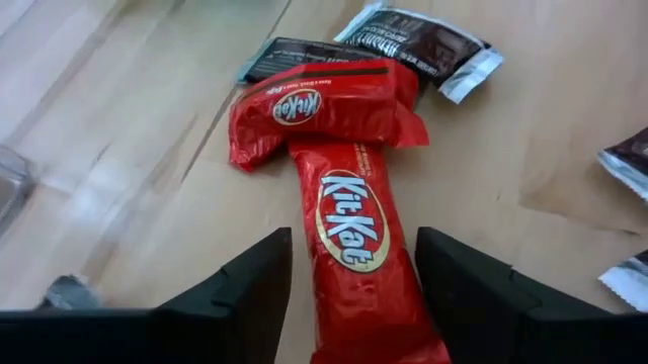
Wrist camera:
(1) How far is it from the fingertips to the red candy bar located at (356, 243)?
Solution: 0.015 metres
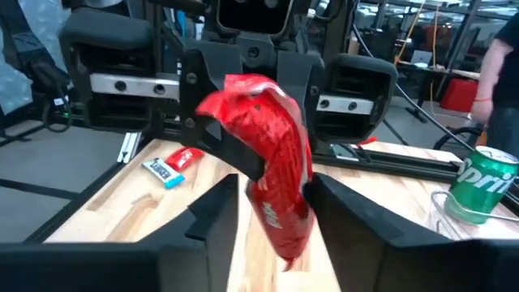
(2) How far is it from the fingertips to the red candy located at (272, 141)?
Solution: 0.033 metres
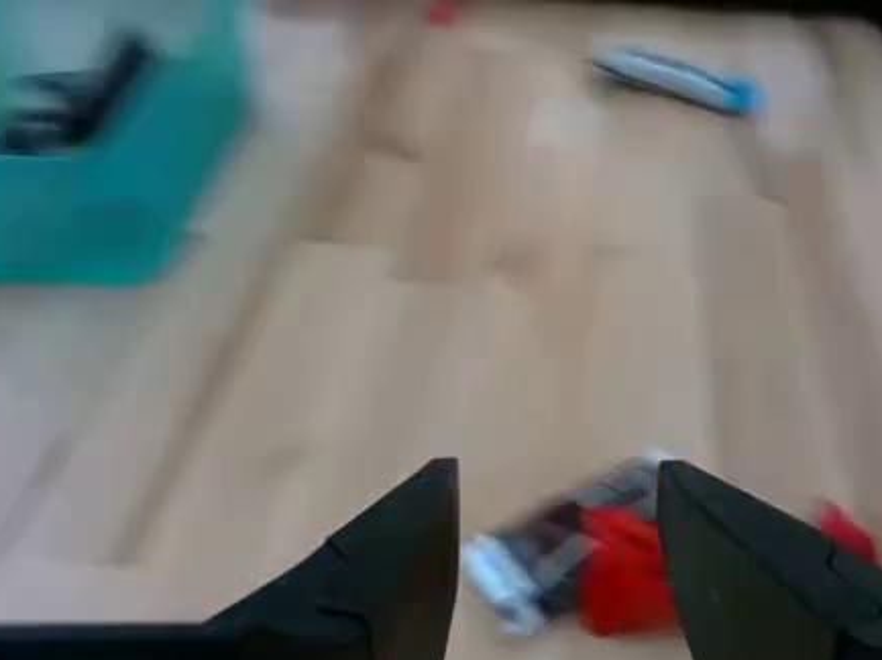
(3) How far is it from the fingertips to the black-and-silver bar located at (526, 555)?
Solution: 0.090 metres
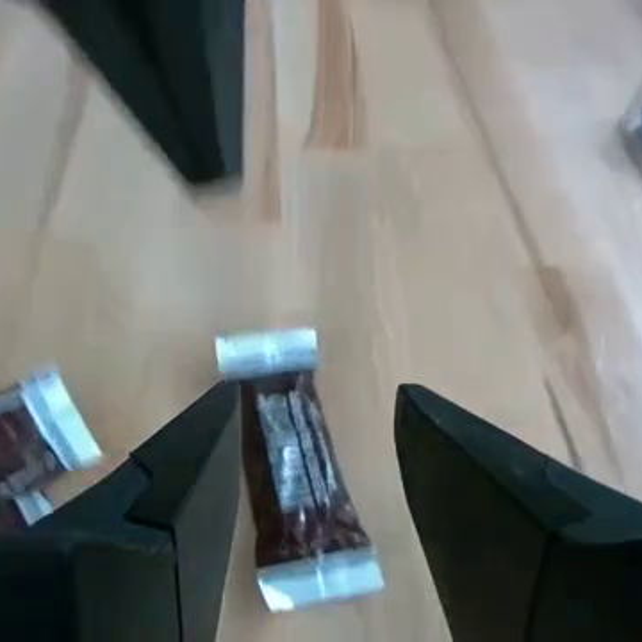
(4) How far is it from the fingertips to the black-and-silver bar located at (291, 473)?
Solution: 0.051 metres
